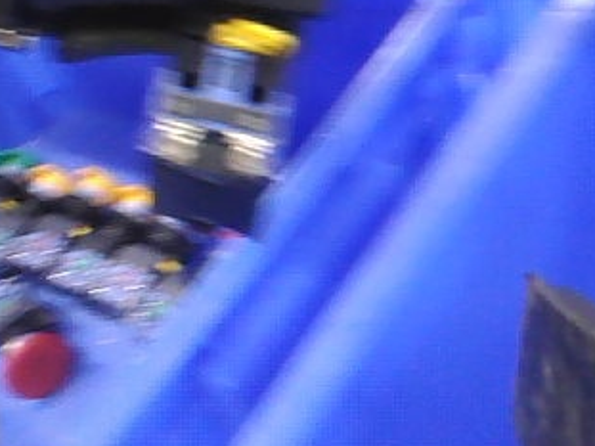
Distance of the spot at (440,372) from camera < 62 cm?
Yep.
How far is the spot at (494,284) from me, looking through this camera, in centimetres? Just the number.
28.9
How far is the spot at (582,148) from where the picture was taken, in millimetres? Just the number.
322
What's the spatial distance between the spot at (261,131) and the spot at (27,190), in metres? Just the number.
0.418
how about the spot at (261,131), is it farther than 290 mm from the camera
Nope.
